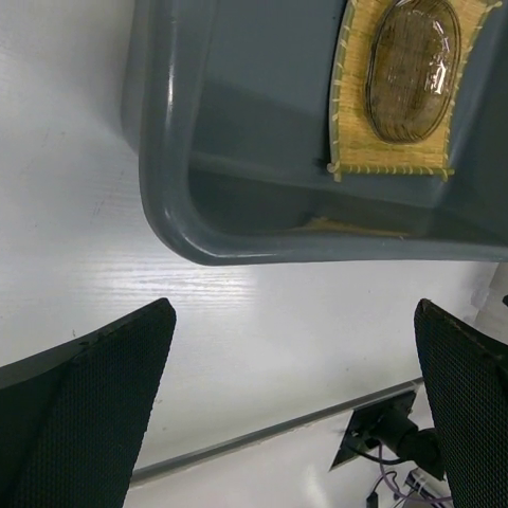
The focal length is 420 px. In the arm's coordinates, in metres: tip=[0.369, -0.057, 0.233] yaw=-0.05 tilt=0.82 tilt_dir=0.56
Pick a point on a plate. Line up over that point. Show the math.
Plate: pixel (414, 64)
Spot straight below the gripper: (192, 240)
Error right in the picture ≈ 0.335 m
Error up in the picture ≈ 0.075 m
Picture right, in the arm's axes = (cos(yaw), sin(yaw)) = (cos(-0.05), sin(-0.05)) = (0.999, -0.050)
Picture up, in the arm's axes = (-sin(yaw), cos(yaw)) = (0.050, 0.999)
Move = error right * picture right + error up * picture up = 0.335 * (0.999, -0.050) + 0.075 * (0.050, 0.999) = (0.338, 0.058) m
New position = tip + move = (0.369, -0.057) + (0.338, 0.058) = (0.707, 0.001) m
Length of the move = sqrt(0.338^2 + 0.058^2) = 0.343 m
Lined up before the move (within 0.02 m)? 0.343 >= 0.02, so no
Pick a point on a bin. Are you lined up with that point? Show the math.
Bin: pixel (170, 159)
Spot straight below the gripper: (192, 240)
Error right in the picture ≈ -0.005 m
Error up in the picture ≈ 0.040 m
Picture right, in the arm's axes = (cos(yaw), sin(yaw)) = (cos(-0.05), sin(-0.05)) = (0.999, -0.050)
Picture up, in the arm's axes = (-sin(yaw), cos(yaw)) = (0.050, 0.999)
Move = error right * picture right + error up * picture up = -0.005 * (0.999, -0.050) + 0.040 * (0.050, 0.999) = (-0.003, 0.040) m
New position = tip + move = (0.369, -0.057) + (-0.003, 0.040) = (0.366, -0.017) m
Length of the move = sqrt((-0.003)^2 + 0.040^2) = 0.040 m
Lined up (within 0.02 m)? 0.040 >= 0.02, so no
